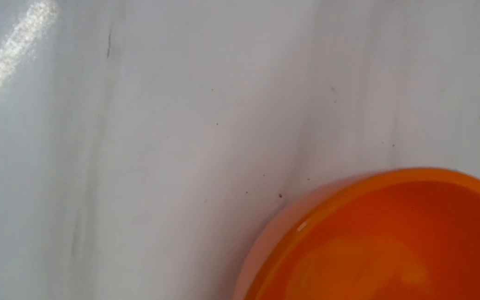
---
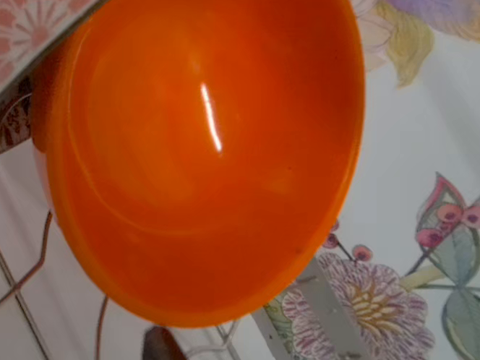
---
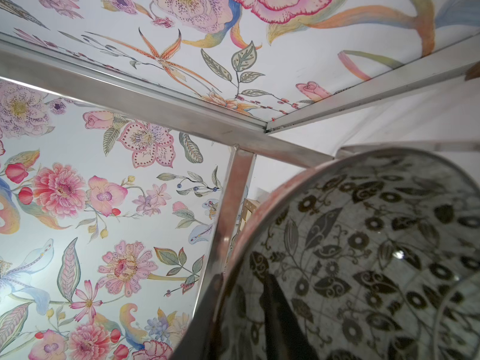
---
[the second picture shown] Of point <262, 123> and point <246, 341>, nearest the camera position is point <262, 123>.
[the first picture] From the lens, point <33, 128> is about 11.0 centimeters away.
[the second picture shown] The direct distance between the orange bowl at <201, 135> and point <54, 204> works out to 6.3 centimeters.
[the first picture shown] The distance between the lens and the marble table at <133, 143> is 12.1 centimeters.
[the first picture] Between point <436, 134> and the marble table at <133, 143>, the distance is 15.9 centimeters.
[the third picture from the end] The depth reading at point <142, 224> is 12.4 centimeters.
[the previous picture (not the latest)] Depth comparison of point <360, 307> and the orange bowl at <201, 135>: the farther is point <360, 307>.
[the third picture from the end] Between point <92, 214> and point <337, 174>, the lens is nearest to point <92, 214>.
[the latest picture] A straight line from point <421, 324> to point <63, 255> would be 71.6 centimeters long.
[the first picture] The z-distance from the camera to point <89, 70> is 11.5 centimeters.
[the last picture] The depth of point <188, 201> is 60.3 centimeters.
